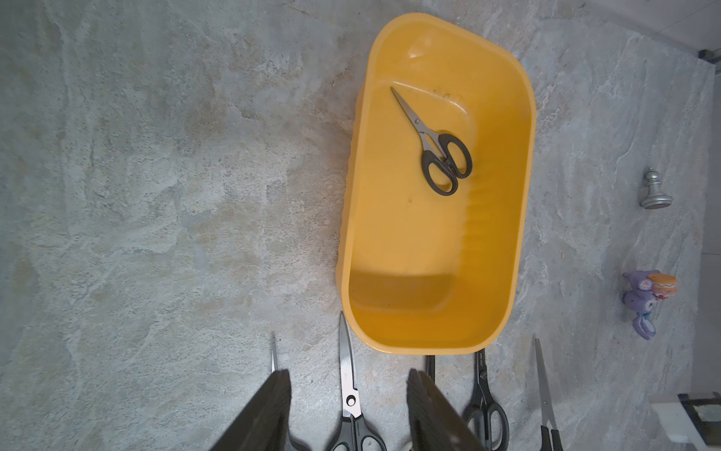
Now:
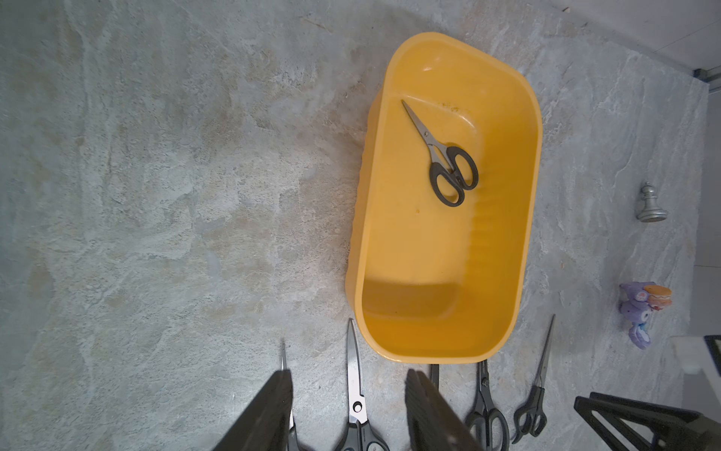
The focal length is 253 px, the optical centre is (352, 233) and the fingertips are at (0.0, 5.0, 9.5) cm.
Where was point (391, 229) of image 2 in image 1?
[382, 220]
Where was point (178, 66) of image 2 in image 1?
[160, 57]
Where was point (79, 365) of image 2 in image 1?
[66, 361]
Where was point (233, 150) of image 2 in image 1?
[218, 141]
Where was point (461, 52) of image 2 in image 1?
[449, 33]
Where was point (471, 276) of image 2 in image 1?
[466, 267]
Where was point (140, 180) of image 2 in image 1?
[123, 173]
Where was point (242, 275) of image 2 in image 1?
[229, 268]
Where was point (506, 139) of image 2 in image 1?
[499, 125]
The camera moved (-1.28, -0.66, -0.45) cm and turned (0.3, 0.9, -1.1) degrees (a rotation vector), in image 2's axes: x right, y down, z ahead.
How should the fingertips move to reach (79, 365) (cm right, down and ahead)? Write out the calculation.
Match in image 1: (66, 361)
Lens distortion: small
With the camera's turn undone = (66, 361) rotated by (-0.3, -0.9, 1.1) degrees = (54, 359)
Disparity in x = 54 − 79 = -25 px
Pixels from centre = 54 − 352 = -298 px
Depth = (focal length × move right − pixels from centre × move ahead) ÷ disparity = (253 × (-1.28) − (-298) × (-0.45)) ÷ (-25) = (-323.84 − 134.1) ÷ (-25) = -457.94 ÷ (-25) = 18.3 cm
Right of the camera ≈ -19.9 cm
Down from the camera ≈ 8.9 cm
From the fingertips = (right, down, depth) − fingertips = (-19.9, 8.9, 18.3) − (0.0, 5.0, 9.5) = (-19.9, 3.9, 8.8) cm
Would the fingertips close on that exact spot? no
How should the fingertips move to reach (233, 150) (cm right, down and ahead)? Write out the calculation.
Match in image 1: (218, 141)
Lens distortion: small
With the camera's turn undone = (218, 141) rotated by (-0.3, -0.9, 1.1) degrees = (215, 139)
Disparity in x = 215 − 233 = -18 px
Pixels from centre = 215 − 352 = -137 px
Depth = (focal length × move right − pixels from centre × move ahead) ÷ disparity = (253 × (-1.28) − (-137) × (-0.45)) ÷ (-18) = (-323.84 − 61.65) ÷ (-18) = -385.49 ÷ (-18) = 21.4 cm
Right of the camera ≈ -10.1 cm
Down from the camera ≈ -6.7 cm
From the fingertips = (right, down, depth) − fingertips = (-10.1, -6.7, 21.4) − (0.0, 5.0, 9.5) = (-10.1, -11.7, 11.9) cm
Would the fingertips close on that exact spot? no
